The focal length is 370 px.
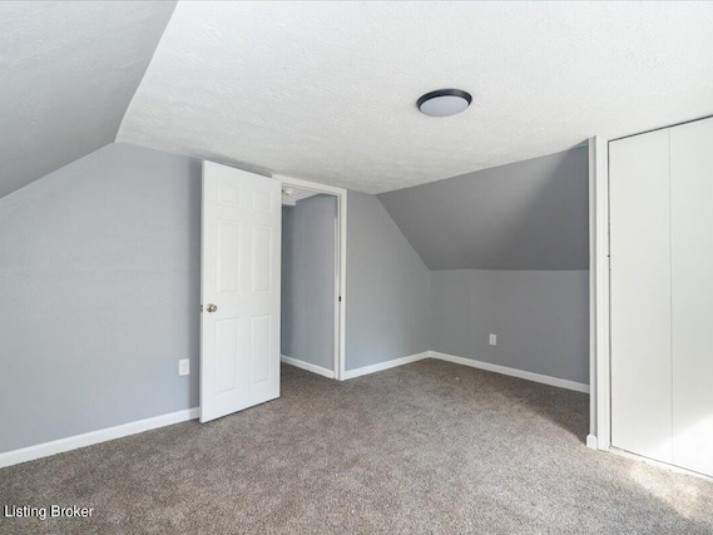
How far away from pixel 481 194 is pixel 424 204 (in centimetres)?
69

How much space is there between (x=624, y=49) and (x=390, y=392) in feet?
9.93

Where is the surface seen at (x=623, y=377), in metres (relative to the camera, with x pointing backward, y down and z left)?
(-2.38, 0.72, -1.73)

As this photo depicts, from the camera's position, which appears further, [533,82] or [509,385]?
[509,385]

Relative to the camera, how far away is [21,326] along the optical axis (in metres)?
2.23

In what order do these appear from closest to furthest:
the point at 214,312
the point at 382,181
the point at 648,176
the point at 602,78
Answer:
1. the point at 602,78
2. the point at 648,176
3. the point at 214,312
4. the point at 382,181

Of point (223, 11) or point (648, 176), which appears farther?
point (648, 176)

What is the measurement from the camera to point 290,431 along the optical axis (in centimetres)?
267

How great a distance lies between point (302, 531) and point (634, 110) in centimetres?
278

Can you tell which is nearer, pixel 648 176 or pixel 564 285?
pixel 648 176

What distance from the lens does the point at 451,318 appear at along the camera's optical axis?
4749 mm

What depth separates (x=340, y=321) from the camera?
3931 millimetres

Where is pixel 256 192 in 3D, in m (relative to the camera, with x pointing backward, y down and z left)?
(-3.15, -0.65, 0.87)

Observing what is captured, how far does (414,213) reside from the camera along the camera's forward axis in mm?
4227

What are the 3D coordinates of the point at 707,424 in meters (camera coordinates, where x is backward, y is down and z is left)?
(-2.07, 0.88, -1.98)

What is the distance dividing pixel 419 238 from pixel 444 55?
309 cm

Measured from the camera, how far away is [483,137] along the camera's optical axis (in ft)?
8.06

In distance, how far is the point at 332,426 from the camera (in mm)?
2757

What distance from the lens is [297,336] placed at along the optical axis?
453 cm

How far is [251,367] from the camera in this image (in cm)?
314

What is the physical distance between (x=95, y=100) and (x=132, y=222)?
1072 mm

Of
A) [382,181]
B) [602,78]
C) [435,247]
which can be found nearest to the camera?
[602,78]

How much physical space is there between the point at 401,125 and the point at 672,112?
1520 millimetres
